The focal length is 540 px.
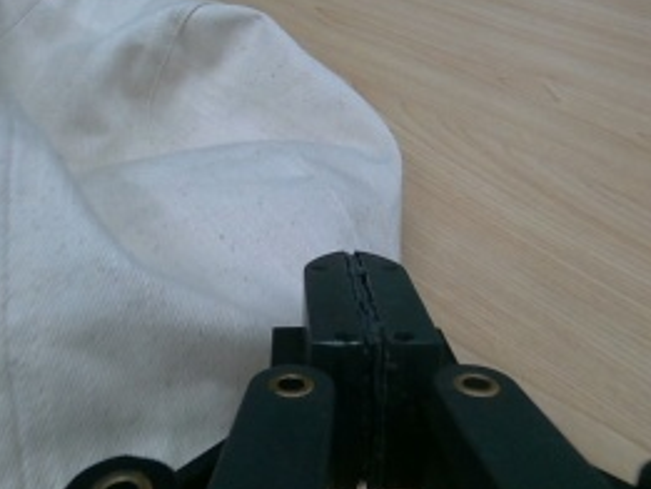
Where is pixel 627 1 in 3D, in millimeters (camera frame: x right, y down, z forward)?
(182, -147, 339)

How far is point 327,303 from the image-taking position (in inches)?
3.62

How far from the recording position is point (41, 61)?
0.227 m

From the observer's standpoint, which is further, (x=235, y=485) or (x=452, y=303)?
(x=452, y=303)

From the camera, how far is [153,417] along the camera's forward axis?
0.109m

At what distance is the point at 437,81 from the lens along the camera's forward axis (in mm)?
270

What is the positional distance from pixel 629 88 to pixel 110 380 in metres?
0.267

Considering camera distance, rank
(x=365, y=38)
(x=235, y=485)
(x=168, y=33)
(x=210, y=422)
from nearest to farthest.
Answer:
1. (x=235, y=485)
2. (x=210, y=422)
3. (x=168, y=33)
4. (x=365, y=38)

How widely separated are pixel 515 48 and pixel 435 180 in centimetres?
12.4

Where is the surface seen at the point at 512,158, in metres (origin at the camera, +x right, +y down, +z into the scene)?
(0.076, -0.035, 0.227)

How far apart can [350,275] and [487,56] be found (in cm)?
22.3

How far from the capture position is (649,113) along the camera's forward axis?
0.251 meters

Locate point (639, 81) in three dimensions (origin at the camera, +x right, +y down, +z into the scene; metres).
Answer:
(0.152, -0.079, 0.271)

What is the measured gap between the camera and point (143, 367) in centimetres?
11.0

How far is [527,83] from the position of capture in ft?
0.883

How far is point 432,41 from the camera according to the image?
0.982 ft

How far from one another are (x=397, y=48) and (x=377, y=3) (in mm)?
59

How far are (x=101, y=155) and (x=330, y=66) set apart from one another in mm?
125

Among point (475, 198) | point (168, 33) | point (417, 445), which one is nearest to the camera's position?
point (417, 445)

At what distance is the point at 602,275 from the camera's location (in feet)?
0.598

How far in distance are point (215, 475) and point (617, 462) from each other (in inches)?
4.83

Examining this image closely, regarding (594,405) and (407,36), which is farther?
(407,36)
